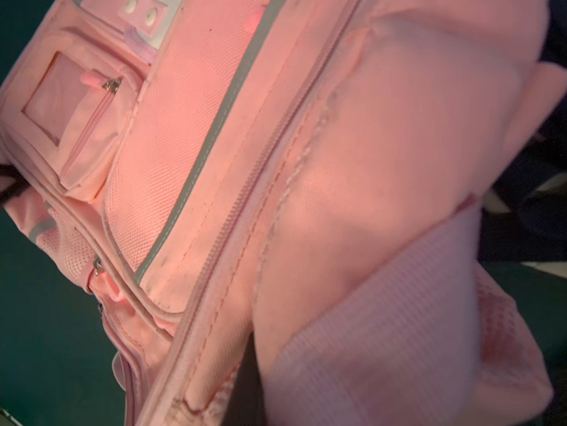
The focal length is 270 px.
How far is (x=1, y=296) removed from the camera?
1.110 feet

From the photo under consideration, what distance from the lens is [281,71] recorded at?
0.353 ft

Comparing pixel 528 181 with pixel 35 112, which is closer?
pixel 528 181

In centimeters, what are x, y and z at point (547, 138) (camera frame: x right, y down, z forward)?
(13.3, -3.5, 14.8)

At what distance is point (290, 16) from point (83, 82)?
0.18m

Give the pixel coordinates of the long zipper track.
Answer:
(245, 195)

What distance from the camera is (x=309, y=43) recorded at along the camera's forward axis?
0.10 m

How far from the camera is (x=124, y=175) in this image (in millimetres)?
165

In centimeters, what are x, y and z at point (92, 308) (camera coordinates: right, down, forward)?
(-21.2, 9.8, 28.7)

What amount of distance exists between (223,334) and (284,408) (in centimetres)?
4.1

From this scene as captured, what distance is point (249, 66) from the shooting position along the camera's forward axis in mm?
112

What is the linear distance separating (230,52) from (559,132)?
0.16 metres

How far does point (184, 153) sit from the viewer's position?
0.14 metres

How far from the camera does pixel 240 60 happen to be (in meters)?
0.11

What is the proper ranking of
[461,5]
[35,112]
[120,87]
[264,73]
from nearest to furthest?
[461,5]
[264,73]
[120,87]
[35,112]

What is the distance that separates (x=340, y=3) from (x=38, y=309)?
1.406ft

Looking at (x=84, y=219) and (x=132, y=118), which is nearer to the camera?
(x=132, y=118)

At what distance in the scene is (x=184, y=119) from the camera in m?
0.14
